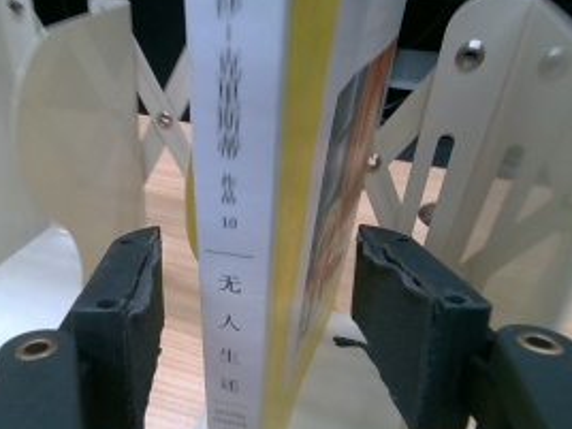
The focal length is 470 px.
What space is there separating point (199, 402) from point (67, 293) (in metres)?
0.110

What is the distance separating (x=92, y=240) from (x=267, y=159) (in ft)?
0.695

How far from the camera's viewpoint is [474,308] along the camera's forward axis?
7.4 centimetres

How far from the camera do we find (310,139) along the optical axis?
0.096 m

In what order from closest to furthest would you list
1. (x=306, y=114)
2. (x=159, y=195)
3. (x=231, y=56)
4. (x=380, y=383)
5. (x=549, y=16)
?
1. (x=231, y=56)
2. (x=306, y=114)
3. (x=549, y=16)
4. (x=380, y=383)
5. (x=159, y=195)

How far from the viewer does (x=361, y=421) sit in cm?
21.6

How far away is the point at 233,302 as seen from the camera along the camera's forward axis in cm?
9.2

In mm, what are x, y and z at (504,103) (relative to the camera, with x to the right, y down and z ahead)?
(80, -41, 186)

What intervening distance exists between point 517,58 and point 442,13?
1.751m

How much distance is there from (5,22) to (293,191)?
23.6cm

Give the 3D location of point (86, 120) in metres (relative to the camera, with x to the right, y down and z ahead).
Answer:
(-0.100, -0.047, 0.222)

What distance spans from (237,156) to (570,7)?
1845 mm

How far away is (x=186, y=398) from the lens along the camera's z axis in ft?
0.708

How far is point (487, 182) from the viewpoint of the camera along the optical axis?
0.191m

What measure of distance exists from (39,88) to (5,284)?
0.138 m

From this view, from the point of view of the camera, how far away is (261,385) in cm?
10.5

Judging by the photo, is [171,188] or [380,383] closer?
[380,383]

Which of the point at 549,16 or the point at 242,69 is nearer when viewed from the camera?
the point at 242,69

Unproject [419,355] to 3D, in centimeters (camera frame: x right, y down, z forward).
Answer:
(2.1, 2.3, 7.9)

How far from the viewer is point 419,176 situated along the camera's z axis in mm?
218

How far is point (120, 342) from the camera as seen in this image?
0.220ft

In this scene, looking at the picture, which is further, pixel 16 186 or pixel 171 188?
pixel 171 188

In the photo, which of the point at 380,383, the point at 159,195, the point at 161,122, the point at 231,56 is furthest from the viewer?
the point at 159,195
